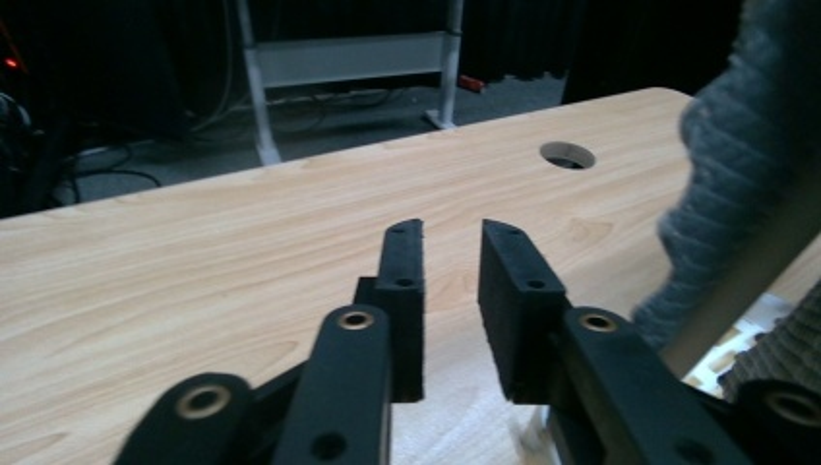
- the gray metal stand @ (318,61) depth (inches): 57.3
